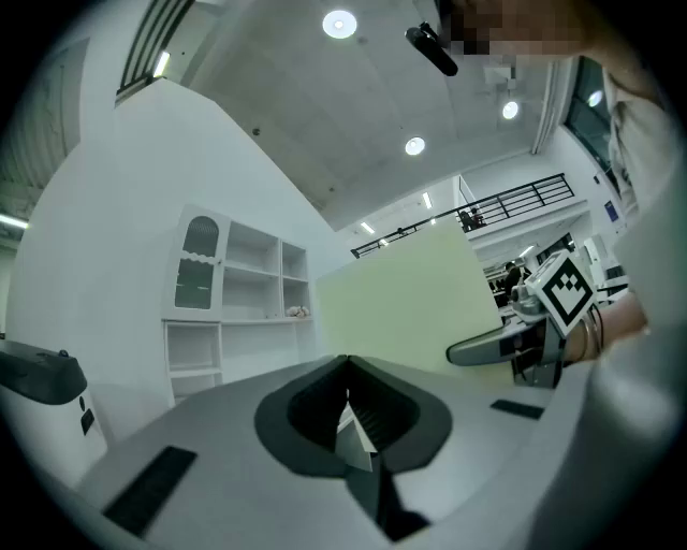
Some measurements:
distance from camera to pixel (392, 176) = 4586 mm
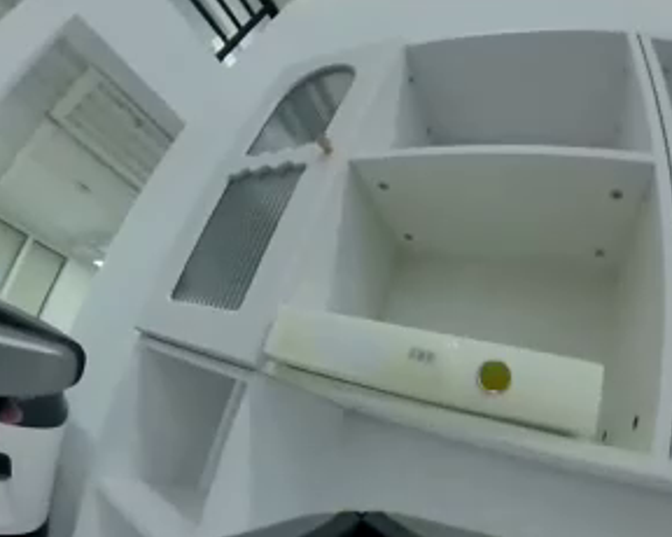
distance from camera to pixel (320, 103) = 615 mm
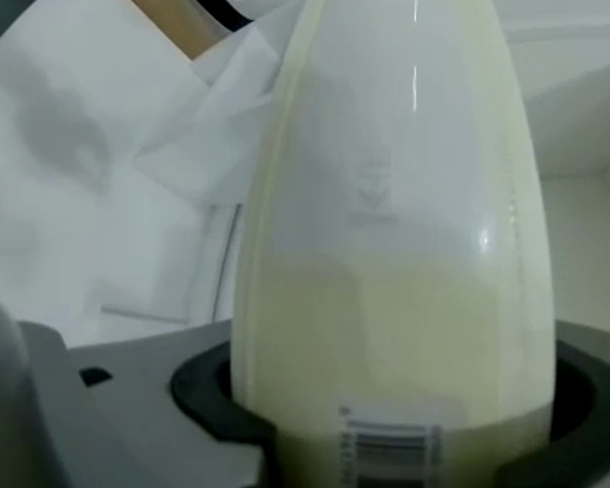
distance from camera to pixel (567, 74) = 95 mm
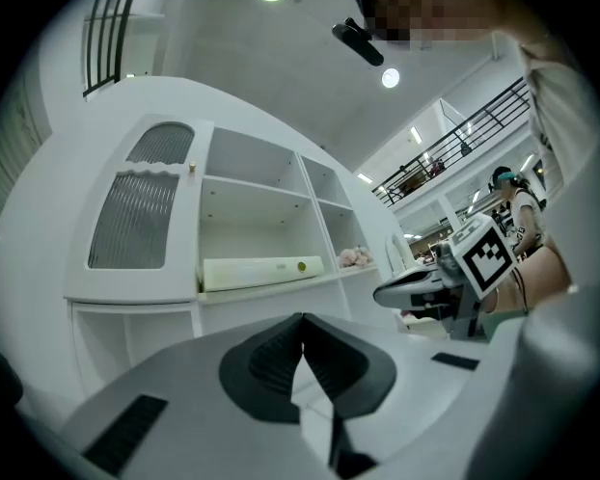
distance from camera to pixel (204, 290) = 245 mm
